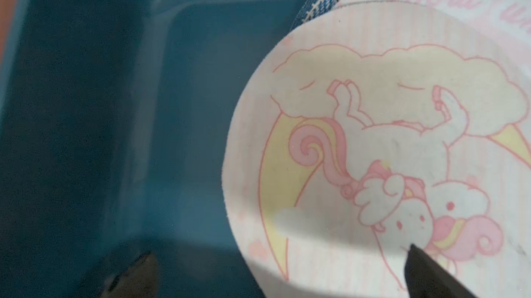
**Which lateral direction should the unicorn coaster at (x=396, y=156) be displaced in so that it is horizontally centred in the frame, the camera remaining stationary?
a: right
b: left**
b

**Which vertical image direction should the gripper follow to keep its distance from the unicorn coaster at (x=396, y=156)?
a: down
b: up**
a

